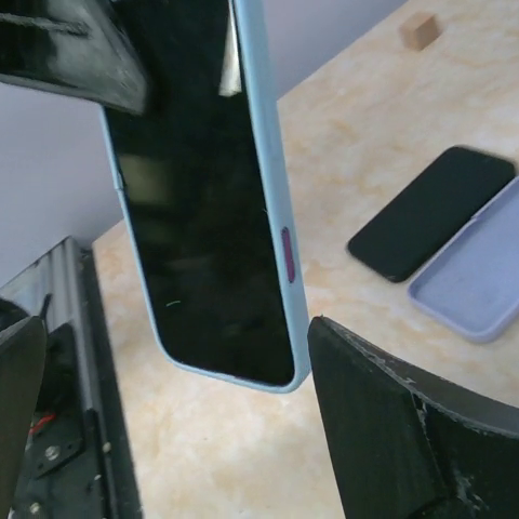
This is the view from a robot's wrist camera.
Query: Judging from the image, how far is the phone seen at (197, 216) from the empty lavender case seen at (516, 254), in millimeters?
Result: Around 305 mm.
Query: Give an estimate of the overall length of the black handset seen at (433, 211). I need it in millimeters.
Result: 147 mm.
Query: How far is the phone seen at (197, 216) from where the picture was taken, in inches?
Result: It's roughly 6.7 in from the lens.
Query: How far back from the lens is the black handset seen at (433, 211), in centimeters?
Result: Close to 41.3 cm.
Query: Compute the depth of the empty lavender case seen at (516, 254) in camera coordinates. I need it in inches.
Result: 13.9 in.
